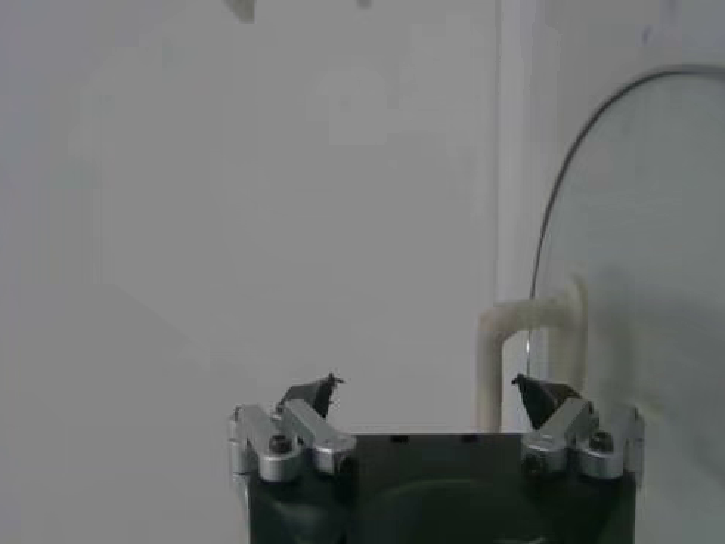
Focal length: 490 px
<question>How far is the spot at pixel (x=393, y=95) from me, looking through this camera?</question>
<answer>48.7 cm</answer>
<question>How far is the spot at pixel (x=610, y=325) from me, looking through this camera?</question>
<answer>23.5 cm</answer>
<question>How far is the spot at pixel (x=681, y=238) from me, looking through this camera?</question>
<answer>17.3 cm</answer>
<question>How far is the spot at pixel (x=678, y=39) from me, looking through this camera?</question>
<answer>17.1 cm</answer>
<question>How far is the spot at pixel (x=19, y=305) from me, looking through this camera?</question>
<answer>50.8 cm</answer>
